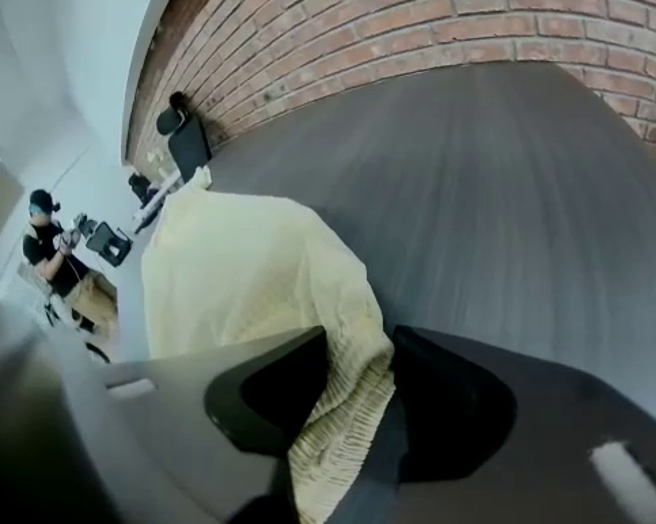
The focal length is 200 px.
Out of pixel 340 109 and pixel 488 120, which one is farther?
pixel 340 109

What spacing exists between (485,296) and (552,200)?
0.094 m

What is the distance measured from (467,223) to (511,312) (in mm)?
67

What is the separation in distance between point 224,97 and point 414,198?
3.357 ft

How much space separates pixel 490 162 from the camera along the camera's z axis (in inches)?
5.18

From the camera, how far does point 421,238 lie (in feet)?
0.439

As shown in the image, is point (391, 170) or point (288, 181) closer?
point (391, 170)

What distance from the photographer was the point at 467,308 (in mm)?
97

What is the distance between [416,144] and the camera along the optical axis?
0.635ft

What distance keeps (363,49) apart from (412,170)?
492 millimetres

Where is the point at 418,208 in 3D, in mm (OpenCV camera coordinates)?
(72, -42, 148)

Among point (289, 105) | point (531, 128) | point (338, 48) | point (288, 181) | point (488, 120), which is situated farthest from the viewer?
point (289, 105)

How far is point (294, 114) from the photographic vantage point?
572mm

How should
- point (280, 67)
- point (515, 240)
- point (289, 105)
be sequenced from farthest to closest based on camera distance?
1. point (289, 105)
2. point (280, 67)
3. point (515, 240)

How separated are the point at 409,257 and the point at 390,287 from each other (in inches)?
0.97

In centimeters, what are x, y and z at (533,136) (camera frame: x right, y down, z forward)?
(20.2, -11.9, 11.7)

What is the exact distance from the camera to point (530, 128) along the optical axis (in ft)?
0.401

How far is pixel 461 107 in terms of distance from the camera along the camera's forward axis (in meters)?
0.193

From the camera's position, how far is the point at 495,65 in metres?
0.219

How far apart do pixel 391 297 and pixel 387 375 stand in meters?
0.045

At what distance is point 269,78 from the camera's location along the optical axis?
1.793 ft

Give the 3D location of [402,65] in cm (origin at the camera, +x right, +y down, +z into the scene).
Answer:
(17.3, -49.4, 35.1)

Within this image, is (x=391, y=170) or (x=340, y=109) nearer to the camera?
(x=391, y=170)
